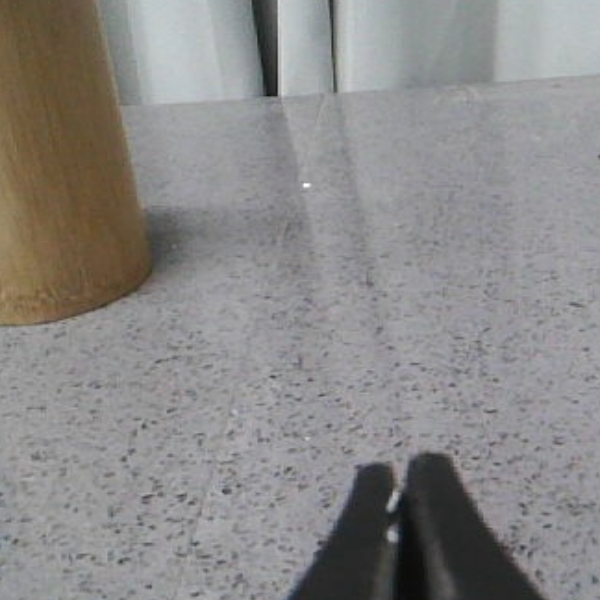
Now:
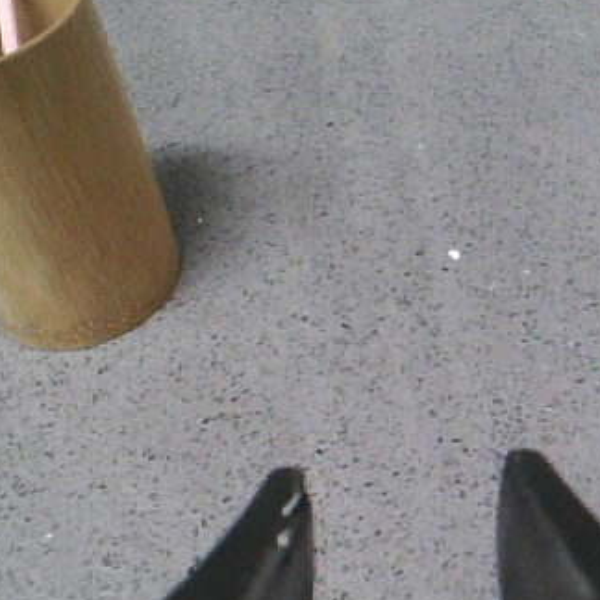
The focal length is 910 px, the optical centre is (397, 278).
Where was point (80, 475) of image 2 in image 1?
[20, 401]
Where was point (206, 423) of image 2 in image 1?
[158, 363]
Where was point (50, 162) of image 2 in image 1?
[35, 86]
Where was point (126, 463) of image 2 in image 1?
[70, 392]
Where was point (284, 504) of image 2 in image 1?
on the gripper
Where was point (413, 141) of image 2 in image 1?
[382, 197]
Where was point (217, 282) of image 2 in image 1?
[184, 280]
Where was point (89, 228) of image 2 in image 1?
[63, 171]
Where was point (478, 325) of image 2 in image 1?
[439, 294]
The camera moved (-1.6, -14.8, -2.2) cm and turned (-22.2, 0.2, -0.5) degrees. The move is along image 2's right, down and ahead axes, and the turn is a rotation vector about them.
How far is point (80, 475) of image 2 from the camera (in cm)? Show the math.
Same point in image 1: (20, 401)
Lens distortion: small
Without the rotation = (20, 401) rotated by (22.2, -0.2, 0.5) degrees = (8, 39)
Parallax in y = 39 − 475 = -436 px
Pixels from centre = 39 − 278 = -239 px
Depth = (focal length × move down − pixels from centre × move ahead) ÷ parallax = (910 × (-14.8) − (-239) × (-2.2)) ÷ (-436) = (-13468 − 525.8) ÷ (-436) = -13993.8 ÷ (-436) = 32.1 cm
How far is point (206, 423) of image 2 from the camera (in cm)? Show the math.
Same point in image 1: (158, 363)
Lens distortion: small
Without the rotation = (158, 363) rotated by (22.2, -0.2, 0.5) degrees = (146, 0)
Parallax in y = 0 − 423 = -423 px
Pixels from centre = 0 − 278 = -278 px
Depth = (focal length × move down − pixels from centre × move ahead) ÷ parallax = (910 × (-14.8) − (-278) × (-2.2)) ÷ (-423) = (-13468 − 611.6) ÷ (-423) = -14079.6 ÷ (-423) = 33.3 cm
